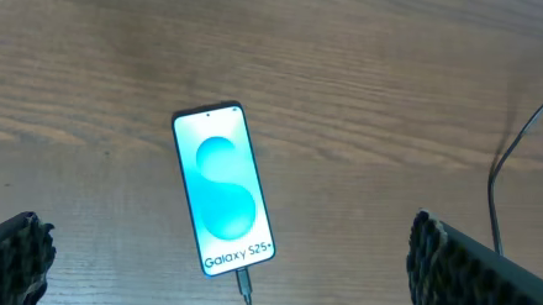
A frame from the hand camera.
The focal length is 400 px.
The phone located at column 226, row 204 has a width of 73mm.
